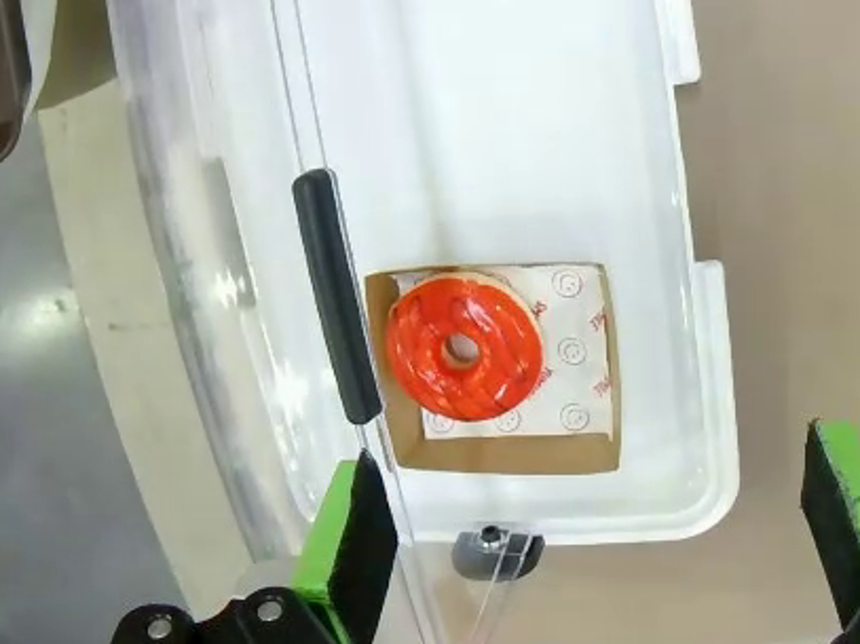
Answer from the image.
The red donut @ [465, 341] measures 92 millimeters across.
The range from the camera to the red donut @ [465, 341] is 445 millimeters.
